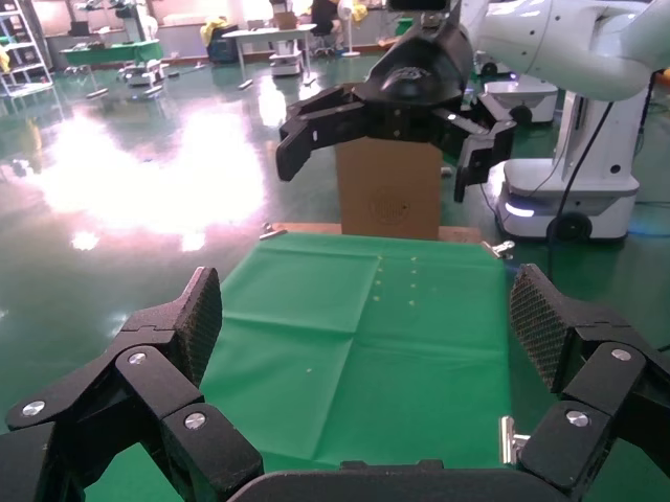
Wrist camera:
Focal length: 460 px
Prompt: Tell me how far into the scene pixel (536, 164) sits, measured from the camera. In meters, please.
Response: 2.09

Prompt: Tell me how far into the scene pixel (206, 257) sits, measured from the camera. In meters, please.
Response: 2.12

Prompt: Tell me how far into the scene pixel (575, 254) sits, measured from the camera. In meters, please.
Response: 1.83

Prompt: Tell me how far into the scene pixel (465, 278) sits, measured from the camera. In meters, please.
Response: 0.94

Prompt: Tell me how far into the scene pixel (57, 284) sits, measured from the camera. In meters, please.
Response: 1.98

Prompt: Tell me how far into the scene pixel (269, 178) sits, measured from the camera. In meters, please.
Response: 2.85

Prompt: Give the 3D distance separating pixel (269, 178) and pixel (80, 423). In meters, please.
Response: 2.82

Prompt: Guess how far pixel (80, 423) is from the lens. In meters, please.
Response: 0.10

